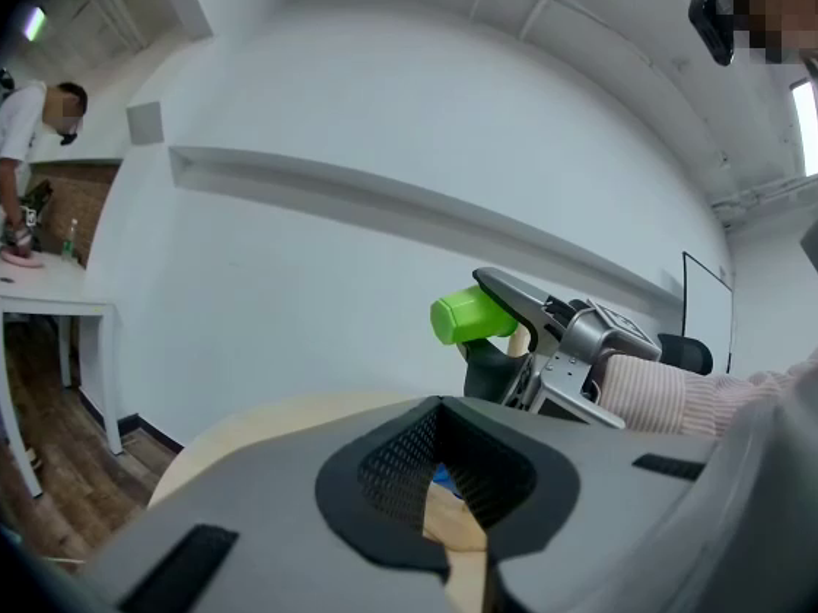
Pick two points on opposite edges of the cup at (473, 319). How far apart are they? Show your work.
Actual span ≈ 5.4 cm
Endpoints: (468, 287), (476, 339)
Span in pixels = √((476 − 468)² + (339 − 287)²) = 53 px
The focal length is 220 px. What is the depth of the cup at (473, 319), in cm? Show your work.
Distance from the camera = focal length × actual span ÷ span in pixels = 220 × 5.4 ÷ 53 = 22.4 cm
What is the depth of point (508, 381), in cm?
21.4
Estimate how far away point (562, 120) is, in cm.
96.0
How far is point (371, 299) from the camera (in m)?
0.836
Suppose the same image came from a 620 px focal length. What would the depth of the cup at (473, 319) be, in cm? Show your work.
Distance from the camera = focal length × actual span ÷ span in pixels = 620 × 5.4 ÷ 53 = 63.2 cm
